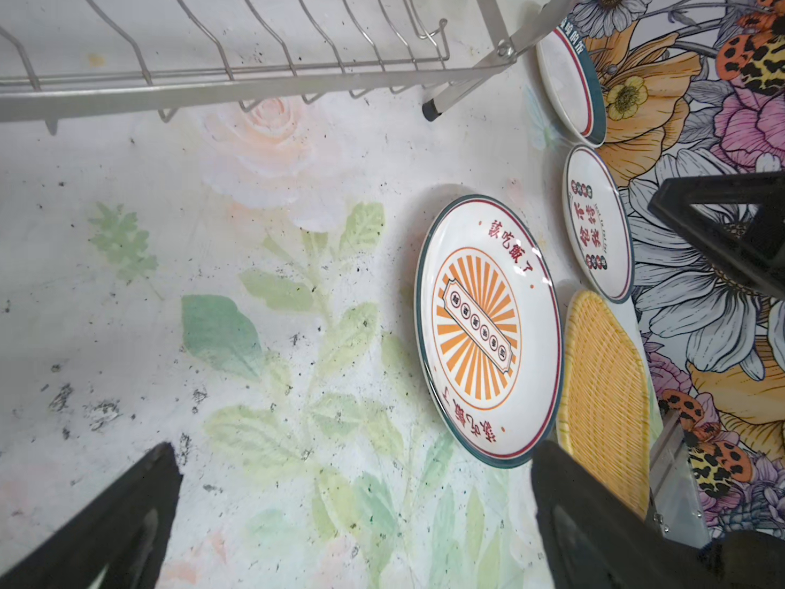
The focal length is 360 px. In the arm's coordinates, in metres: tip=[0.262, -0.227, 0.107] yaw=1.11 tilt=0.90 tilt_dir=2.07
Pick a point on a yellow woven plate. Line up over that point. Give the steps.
Yellow woven plate: at (603, 406)
Going straight down, the gripper lands at: (233, 411)
Offset right in the picture: about 0.395 m
Offset up in the picture: about -0.029 m
Picture right, in the arm's axes = (cos(yaw), sin(yaw)) = (cos(1.11), sin(1.11)) = (0.445, 0.896)
Picture up, in the arm's axes = (-sin(yaw), cos(yaw)) = (-0.896, 0.445)
Move = offset right * picture right + offset up * picture up = 0.395 * (0.445, 0.896) + (-0.029) * (-0.896, 0.445) = (0.202, 0.341) m
Goal = tip + move = (0.262, -0.227) + (0.202, 0.341) = (0.464, 0.114) m
Distance to move = sqrt(0.202^2 + 0.341^2) = 0.396 m
Lined up before moving (within 0.02 m)? 0.396 >= 0.02, so no
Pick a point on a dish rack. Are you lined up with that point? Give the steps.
Dish rack: at (343, 31)
Going straight down, the gripper lands at: (233, 411)
Offset right in the picture: about 0.066 m
Offset up in the picture: about 0.249 m
Picture right, in the arm's axes = (cos(yaw), sin(yaw)) = (cos(1.11), sin(1.11)) = (0.445, 0.896)
Picture up, in the arm's axes = (-sin(yaw), cos(yaw)) = (-0.896, 0.445)
Move = offset right * picture right + offset up * picture up = 0.066 * (0.445, 0.896) + 0.249 * (-0.896, 0.445) = (-0.194, 0.170) m
Goal = tip + move = (0.262, -0.227) + (-0.194, 0.170) = (0.068, -0.057) m
Distance to move = sqrt((-0.194)^2 + 0.170^2) = 0.258 m
Lined up (within 0.02 m)? 0.258 >= 0.02, so no
